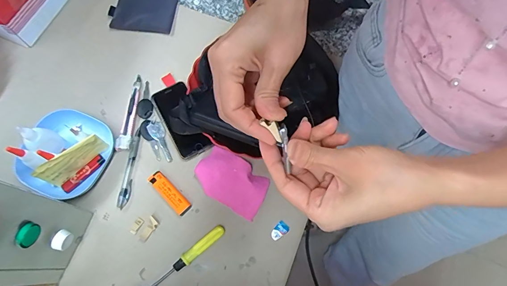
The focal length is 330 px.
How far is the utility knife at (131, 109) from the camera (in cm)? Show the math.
Edge pixels: (140, 75), (118, 151)
Real span across the view ≈ 13.6 cm
Span in the image = √((140 − 118)² + (151 − 75)²) = 79 px
Distance from the camera = focal length × real span ÷ span in the image = 330 × 13.6 ÷ 79 = 56.8 cm
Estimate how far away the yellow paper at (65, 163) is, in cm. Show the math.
Edge pixels: (43, 180), (99, 137)
Real span across the view ≈ 10.7 cm
Span in the image = √((99 − 43)² + (180 − 137)²) = 71 px
Distance from the camera = focal length × real span ÷ span in the image = 330 × 10.7 ÷ 71 = 49.7 cm
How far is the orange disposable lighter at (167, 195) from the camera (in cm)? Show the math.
Edge pixels: (152, 174), (186, 211)
Real span across the view ≈ 8.1 cm
Span in the image = √((186 − 152)² + (211 − 174)²) = 50 px
Distance from the camera = focal length × real span ÷ span in the image = 330 × 8.1 ÷ 50 = 53.5 cm
